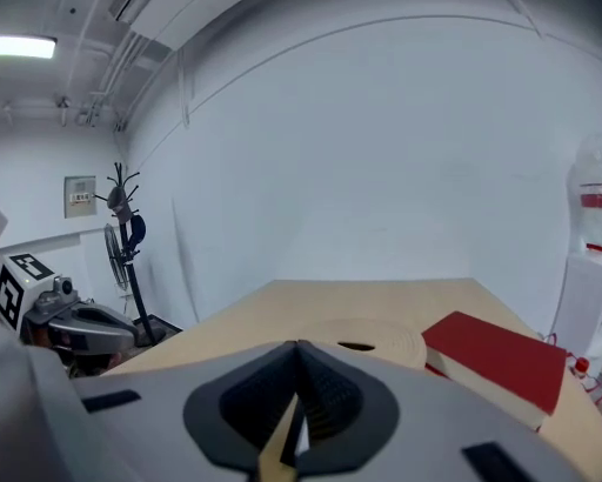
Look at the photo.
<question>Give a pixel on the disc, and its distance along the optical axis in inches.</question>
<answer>[367, 339], 10.7 inches</answer>
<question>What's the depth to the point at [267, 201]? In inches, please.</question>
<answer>38.9</answer>
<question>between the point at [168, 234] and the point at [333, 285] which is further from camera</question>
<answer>point at [168, 234]</answer>
